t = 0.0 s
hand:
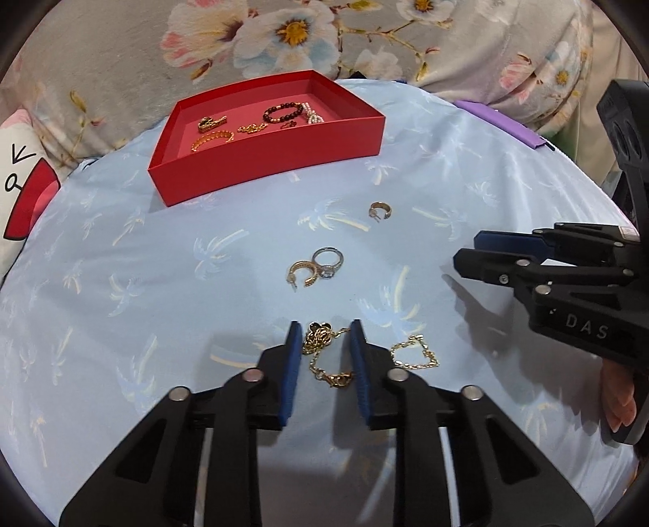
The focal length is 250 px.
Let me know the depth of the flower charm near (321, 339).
Estimated at 13 cm.
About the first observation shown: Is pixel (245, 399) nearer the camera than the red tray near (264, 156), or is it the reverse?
Pixel (245, 399) is closest.
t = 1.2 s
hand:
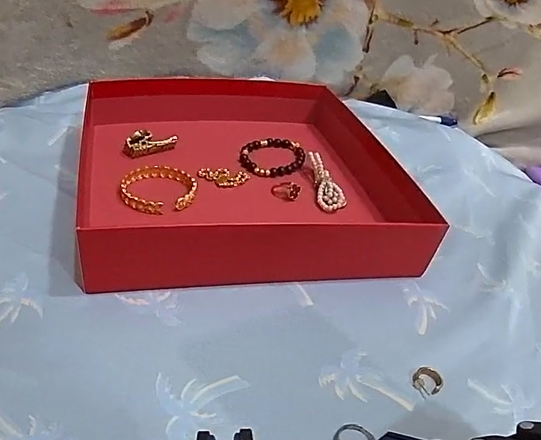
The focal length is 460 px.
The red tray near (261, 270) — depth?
It's 28 cm away.
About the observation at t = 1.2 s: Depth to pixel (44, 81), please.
The depth is 50 cm.
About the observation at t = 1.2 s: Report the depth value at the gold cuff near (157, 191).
Somewhere near 35 cm.
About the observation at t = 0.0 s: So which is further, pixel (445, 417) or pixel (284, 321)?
Pixel (284, 321), by depth.
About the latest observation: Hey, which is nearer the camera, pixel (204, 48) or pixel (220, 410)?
The closer one is pixel (220, 410).
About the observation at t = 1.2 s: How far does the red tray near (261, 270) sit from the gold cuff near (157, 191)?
Approximately 12 cm.
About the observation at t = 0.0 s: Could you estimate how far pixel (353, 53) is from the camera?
I'd estimate 41 cm.
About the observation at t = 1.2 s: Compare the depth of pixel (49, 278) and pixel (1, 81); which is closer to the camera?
Pixel (49, 278) is nearer the lens.
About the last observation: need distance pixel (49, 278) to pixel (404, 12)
Looks like 53 cm.
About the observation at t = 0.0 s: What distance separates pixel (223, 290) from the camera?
Looks like 15 cm.
